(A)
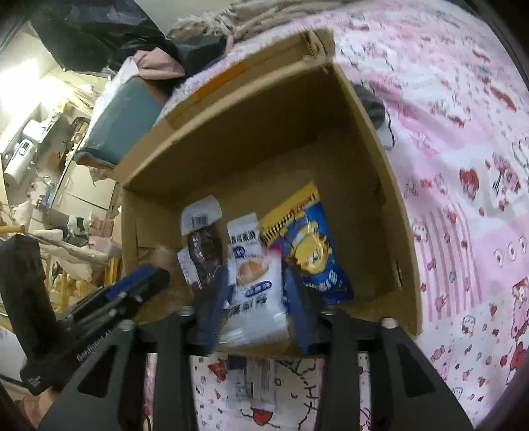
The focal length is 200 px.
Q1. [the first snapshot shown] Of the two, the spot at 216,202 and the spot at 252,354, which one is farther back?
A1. The spot at 216,202

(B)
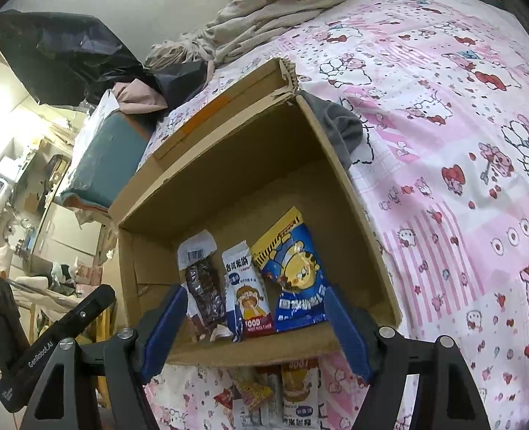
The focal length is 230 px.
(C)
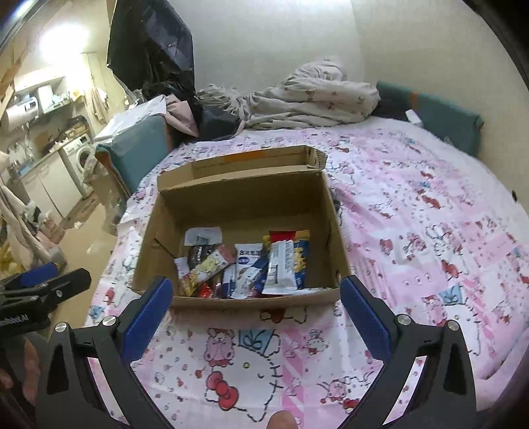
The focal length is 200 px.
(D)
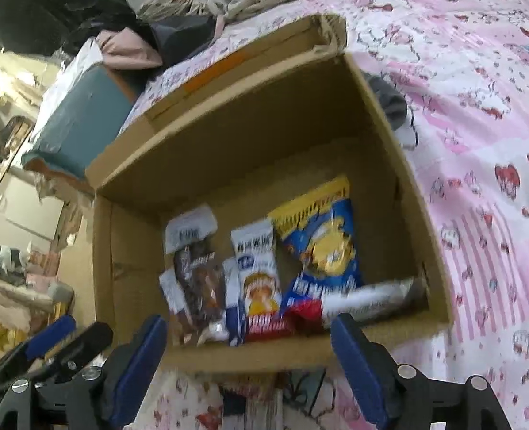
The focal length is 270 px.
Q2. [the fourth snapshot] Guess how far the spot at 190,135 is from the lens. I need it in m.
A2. 0.220 m

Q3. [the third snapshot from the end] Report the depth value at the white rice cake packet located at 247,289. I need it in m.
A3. 0.227 m

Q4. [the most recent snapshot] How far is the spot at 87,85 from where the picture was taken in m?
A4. 0.601 m

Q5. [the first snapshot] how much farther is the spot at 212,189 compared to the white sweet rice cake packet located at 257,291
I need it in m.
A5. 0.163 m

